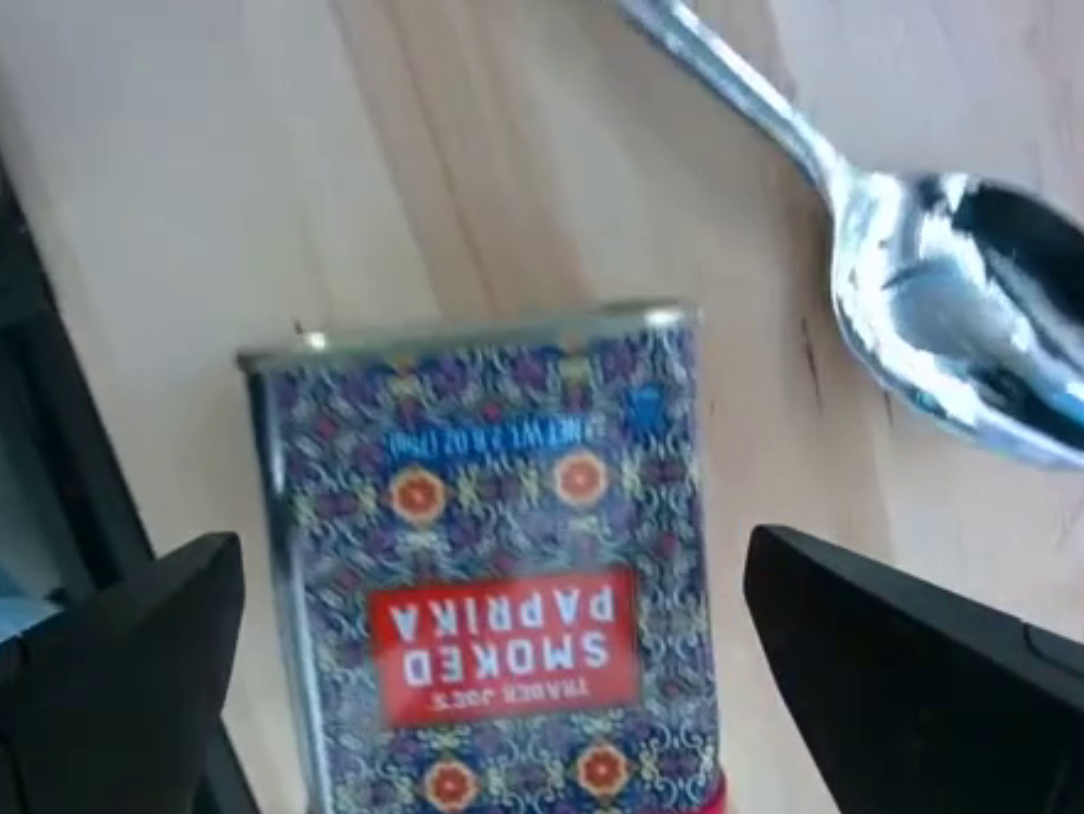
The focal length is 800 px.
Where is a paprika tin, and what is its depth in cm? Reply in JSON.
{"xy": [480, 579], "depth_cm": 11.1}
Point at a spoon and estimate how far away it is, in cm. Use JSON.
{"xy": [996, 323], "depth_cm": 13.1}
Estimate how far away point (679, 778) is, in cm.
11.7
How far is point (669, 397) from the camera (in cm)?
10.7
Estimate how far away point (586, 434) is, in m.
0.107
